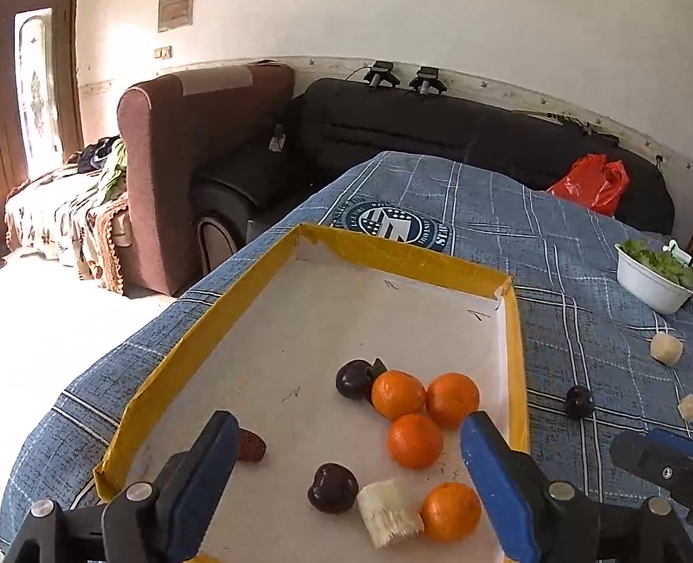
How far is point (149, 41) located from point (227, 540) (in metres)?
2.810

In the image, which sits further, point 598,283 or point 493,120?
point 493,120

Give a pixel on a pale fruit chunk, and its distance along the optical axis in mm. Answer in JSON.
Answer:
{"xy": [390, 512], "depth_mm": 158}

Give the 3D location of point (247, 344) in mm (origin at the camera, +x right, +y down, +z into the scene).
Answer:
(-78, 49, 280)

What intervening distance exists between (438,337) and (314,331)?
10.9cm

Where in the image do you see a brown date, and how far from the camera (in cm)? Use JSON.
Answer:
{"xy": [253, 445], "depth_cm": 19.8}

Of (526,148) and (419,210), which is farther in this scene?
(526,148)

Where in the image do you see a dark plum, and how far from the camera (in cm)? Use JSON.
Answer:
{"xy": [578, 401], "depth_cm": 24.1}

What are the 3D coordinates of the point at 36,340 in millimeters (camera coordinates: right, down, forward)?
(-1387, 219, 1187)

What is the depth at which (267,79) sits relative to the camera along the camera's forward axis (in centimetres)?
152.1

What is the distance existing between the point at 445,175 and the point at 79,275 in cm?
176.0

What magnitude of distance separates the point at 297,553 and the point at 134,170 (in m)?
1.378

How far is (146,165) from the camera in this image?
1126 millimetres

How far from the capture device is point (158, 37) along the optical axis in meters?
1.837

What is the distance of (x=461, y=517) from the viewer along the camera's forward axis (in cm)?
15.6

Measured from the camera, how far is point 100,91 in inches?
85.81

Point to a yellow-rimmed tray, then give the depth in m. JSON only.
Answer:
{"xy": [515, 346], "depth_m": 0.264}

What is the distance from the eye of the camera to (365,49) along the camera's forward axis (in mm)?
1585

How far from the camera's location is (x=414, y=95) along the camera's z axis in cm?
149.5

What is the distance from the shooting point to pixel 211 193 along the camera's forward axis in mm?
1310

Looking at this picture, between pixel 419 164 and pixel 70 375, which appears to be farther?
pixel 70 375
